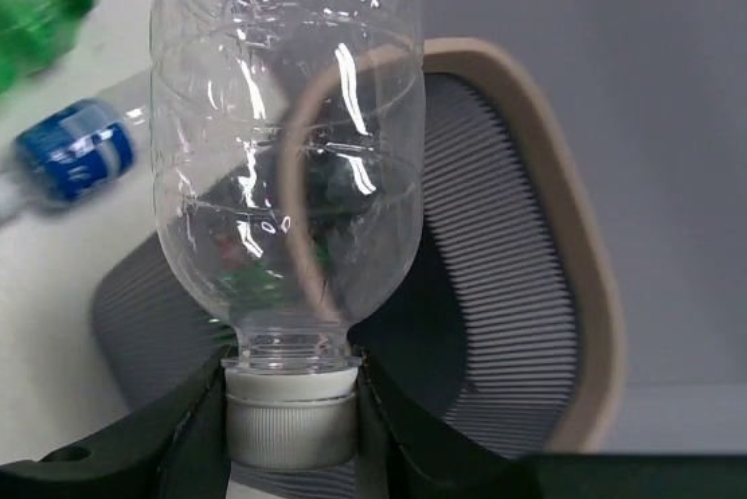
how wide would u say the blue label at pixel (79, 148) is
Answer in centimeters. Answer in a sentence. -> The physical width of the blue label at pixel (79, 148) comes out to 7.3cm.
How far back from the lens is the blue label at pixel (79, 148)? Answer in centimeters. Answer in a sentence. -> The z-distance from the camera to the blue label at pixel (79, 148) is 39.3cm.
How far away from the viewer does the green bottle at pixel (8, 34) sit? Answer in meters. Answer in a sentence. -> The green bottle at pixel (8, 34) lies at roughly 0.382m from the camera.
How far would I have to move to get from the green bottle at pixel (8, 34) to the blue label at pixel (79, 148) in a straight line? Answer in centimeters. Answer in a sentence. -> The real-world distance between the green bottle at pixel (8, 34) and the blue label at pixel (79, 148) is approximately 9.5cm.
